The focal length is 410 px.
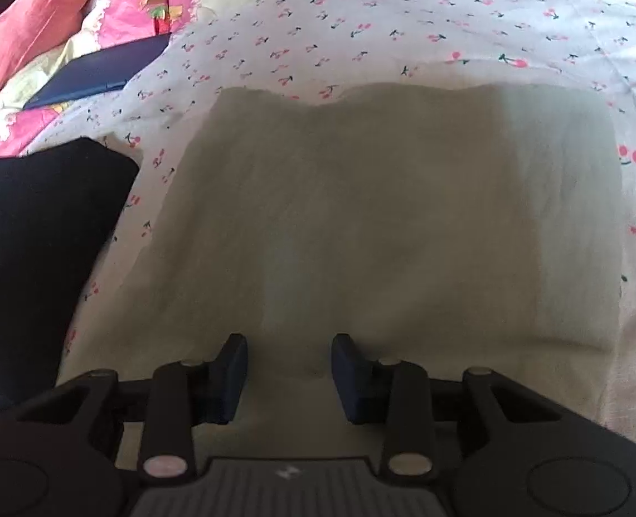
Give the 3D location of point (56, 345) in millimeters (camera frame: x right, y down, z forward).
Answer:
(-157, 54, 212)

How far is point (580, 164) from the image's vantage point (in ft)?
0.44

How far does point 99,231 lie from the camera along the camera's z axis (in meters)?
0.26

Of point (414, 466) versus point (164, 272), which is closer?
point (414, 466)

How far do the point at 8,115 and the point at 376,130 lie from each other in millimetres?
593

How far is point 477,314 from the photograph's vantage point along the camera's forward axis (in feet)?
0.41

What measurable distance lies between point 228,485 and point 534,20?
366 millimetres

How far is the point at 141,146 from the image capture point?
0.32 metres

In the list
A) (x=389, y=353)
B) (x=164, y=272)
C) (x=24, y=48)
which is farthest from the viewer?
(x=24, y=48)

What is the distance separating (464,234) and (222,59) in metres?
0.33

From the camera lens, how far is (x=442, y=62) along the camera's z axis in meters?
0.23

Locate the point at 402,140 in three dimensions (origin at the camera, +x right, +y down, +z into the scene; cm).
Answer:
(3.2, -4.3, 14.8)

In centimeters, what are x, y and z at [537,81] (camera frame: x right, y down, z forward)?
(12.7, -9.9, 19.8)

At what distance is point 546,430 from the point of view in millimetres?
62

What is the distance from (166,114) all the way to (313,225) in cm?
25.9

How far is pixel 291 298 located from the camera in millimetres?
145

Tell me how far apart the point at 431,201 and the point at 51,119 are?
1.771 feet

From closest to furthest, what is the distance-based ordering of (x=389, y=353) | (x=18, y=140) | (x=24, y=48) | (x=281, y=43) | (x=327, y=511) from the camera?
(x=327, y=511) → (x=389, y=353) → (x=281, y=43) → (x=18, y=140) → (x=24, y=48)

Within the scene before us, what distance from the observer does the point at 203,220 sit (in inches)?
6.27

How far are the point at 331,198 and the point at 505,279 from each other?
0.07 m

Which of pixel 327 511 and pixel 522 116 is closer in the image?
pixel 327 511

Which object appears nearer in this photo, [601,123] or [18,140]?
[601,123]

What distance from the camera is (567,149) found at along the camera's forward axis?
0.455 ft
